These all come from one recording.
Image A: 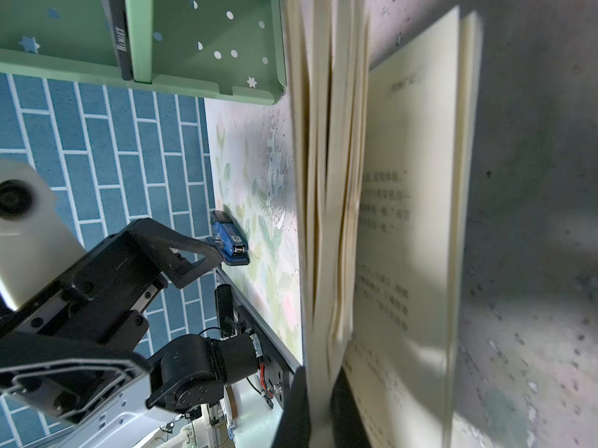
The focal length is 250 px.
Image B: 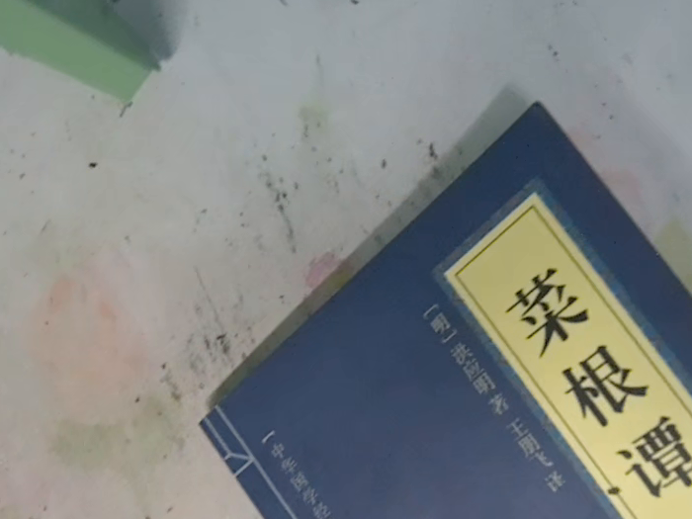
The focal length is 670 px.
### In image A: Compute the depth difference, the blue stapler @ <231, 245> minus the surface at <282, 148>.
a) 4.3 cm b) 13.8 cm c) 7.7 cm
b

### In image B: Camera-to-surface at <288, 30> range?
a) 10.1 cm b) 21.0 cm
b

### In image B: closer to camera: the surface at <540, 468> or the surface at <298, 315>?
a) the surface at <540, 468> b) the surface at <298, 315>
a

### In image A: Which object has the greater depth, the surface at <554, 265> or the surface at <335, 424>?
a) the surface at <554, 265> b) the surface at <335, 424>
a

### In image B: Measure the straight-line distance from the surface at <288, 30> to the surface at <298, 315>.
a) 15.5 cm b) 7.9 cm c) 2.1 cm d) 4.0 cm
b

